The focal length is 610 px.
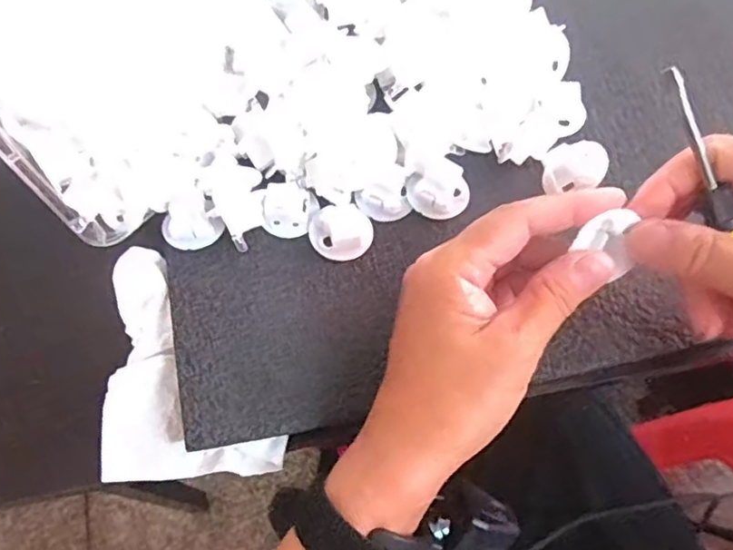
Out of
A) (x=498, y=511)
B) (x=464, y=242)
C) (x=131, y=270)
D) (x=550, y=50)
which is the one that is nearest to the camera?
(x=464, y=242)

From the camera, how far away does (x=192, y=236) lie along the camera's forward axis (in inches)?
12.43

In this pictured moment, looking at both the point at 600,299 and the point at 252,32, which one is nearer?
the point at 600,299

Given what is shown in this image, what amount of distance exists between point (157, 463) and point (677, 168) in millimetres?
261

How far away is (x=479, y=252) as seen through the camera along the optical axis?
248mm

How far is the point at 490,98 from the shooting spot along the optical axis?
0.342 metres

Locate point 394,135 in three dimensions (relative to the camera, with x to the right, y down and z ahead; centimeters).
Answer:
(1.4, -7.1, 32.5)

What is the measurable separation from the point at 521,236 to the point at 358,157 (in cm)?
11.1

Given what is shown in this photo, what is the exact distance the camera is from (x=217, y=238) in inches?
12.52

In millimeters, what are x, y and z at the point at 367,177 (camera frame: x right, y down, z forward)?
(0, -51, 328)

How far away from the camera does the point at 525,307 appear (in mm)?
249

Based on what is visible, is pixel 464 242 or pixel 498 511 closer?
pixel 464 242

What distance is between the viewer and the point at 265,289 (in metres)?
0.311

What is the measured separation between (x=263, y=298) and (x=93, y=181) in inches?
4.01

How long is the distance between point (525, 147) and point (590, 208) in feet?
0.291

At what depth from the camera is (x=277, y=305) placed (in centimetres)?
30.8

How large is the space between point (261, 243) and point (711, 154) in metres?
0.204

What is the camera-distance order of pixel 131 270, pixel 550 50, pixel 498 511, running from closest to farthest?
1. pixel 498 511
2. pixel 131 270
3. pixel 550 50

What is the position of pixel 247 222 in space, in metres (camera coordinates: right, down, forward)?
(-0.062, -0.027, 0.318)

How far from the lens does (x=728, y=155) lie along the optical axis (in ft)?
0.807

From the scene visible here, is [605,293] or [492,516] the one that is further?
[605,293]

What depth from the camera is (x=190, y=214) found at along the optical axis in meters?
0.316

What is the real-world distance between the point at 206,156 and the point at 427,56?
5.18 inches
